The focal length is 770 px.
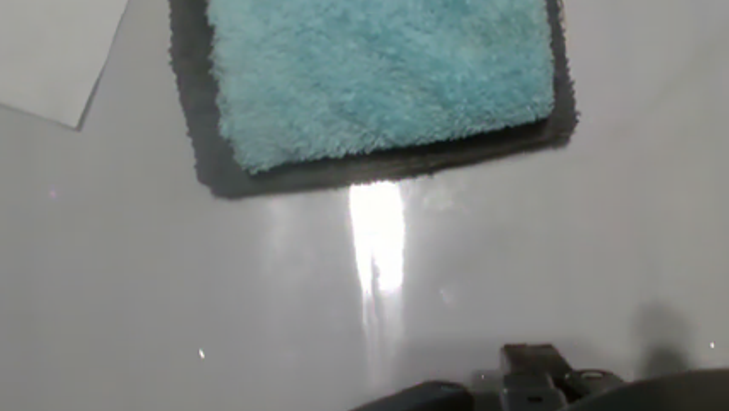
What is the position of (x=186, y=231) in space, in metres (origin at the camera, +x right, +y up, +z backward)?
(-0.092, -0.013, -0.406)

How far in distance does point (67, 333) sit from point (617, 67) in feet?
1.044

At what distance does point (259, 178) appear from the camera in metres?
0.379

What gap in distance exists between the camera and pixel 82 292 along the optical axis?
1.326 ft

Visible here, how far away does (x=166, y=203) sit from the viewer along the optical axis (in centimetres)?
40.8

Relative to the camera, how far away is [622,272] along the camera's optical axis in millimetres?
396

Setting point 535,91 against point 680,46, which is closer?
point 535,91

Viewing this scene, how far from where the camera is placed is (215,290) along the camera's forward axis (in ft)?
1.321

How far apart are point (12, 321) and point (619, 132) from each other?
0.329 metres

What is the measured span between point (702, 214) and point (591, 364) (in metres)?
0.098

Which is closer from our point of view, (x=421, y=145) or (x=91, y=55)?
(x=421, y=145)

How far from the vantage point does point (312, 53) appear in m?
0.333

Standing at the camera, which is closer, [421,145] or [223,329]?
[421,145]

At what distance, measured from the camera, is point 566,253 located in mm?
398

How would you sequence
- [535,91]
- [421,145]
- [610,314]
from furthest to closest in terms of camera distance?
[610,314], [421,145], [535,91]

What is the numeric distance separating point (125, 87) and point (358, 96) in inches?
5.74

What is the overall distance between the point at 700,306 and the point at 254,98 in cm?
24.9

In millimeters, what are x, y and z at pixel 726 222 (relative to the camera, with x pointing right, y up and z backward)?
(189, -9, -397)

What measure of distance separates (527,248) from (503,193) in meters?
0.031

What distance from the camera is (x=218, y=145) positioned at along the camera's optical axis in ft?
1.215

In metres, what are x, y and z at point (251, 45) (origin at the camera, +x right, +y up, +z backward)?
(-0.048, 0.069, -0.331)

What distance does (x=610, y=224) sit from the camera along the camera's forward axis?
1.309 feet

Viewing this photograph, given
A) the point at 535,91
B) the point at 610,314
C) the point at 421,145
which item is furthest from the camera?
the point at 610,314
